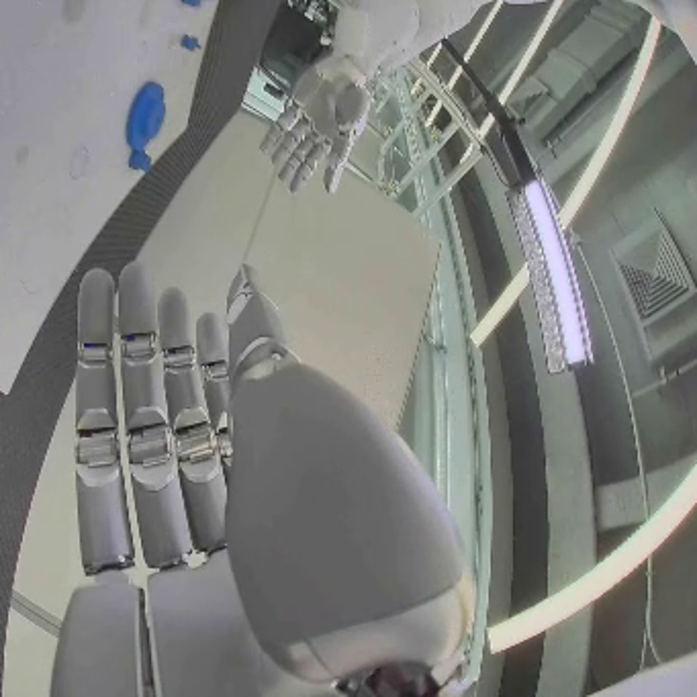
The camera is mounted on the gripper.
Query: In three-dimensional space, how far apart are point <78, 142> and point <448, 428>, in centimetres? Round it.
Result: 232 centimetres.
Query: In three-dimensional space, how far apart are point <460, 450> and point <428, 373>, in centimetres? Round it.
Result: 59 centimetres.
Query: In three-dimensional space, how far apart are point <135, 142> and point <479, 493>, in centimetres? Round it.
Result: 212 centimetres.
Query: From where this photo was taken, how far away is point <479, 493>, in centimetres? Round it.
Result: 172 centimetres.
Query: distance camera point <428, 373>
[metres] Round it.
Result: 2.32 metres.
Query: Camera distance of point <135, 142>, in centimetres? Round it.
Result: 20 centimetres.
